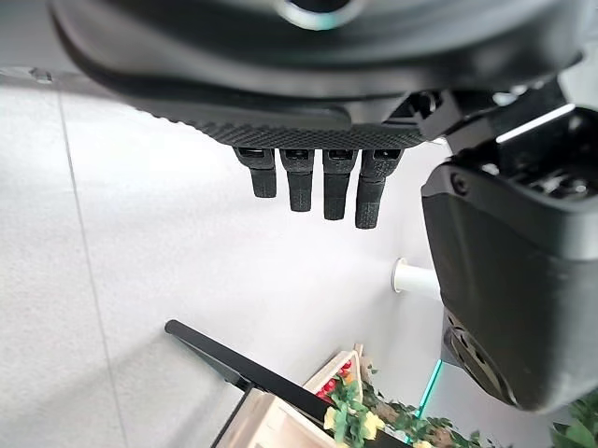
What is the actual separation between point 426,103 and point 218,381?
955 millimetres

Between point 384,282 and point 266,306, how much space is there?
106.9 centimetres

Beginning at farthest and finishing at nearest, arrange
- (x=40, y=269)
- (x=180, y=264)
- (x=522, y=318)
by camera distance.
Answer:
(x=180, y=264) > (x=40, y=269) > (x=522, y=318)

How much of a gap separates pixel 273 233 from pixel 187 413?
564 millimetres

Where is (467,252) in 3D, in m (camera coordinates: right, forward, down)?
(0.038, 0.070, 0.005)

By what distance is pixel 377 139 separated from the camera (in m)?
0.09

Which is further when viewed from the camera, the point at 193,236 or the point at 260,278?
the point at 260,278

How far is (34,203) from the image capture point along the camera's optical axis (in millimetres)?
493

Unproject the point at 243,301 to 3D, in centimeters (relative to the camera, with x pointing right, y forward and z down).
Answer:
(-21.7, 89.0, 21.2)

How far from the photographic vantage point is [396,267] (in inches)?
78.25

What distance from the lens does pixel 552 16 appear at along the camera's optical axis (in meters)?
0.04

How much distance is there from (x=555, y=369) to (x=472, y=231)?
36mm

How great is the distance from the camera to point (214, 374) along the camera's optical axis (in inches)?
32.55

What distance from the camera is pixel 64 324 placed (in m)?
0.54

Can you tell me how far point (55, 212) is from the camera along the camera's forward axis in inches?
20.32

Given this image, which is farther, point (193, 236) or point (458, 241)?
point (193, 236)

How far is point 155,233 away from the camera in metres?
0.66

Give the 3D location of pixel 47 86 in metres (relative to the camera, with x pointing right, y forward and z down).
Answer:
(-0.457, 0.484, -0.253)

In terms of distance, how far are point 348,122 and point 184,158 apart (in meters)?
0.73

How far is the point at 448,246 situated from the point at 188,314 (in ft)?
2.58

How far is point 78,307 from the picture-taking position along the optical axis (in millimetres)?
555

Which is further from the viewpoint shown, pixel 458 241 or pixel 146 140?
pixel 146 140

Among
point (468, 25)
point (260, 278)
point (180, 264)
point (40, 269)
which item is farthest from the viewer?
point (260, 278)
